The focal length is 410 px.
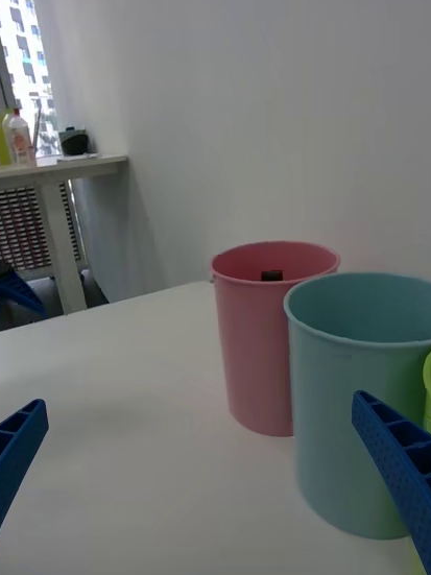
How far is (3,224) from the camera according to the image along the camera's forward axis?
3.38 metres

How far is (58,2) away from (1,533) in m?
2.44

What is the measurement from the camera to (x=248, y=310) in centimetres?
48.0

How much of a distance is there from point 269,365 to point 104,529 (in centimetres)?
25.8

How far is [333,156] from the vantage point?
1.992 feet

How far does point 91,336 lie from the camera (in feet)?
2.81

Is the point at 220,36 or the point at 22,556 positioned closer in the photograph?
the point at 22,556

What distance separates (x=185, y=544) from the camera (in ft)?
1.34

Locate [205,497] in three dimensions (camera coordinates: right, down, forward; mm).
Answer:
(-12, 239, 461)

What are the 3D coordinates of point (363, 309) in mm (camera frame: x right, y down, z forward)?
(164, 24, 463)

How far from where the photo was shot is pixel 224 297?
19.74 inches

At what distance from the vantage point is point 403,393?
33.5cm

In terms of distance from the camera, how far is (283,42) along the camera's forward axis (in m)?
0.65

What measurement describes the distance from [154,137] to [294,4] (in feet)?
2.38

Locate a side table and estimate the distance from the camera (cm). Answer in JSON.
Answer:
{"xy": [45, 171], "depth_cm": 150.7}

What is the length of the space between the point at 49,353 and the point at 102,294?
2470 millimetres

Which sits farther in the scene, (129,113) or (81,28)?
(81,28)

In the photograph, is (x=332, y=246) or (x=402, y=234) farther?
(x=332, y=246)
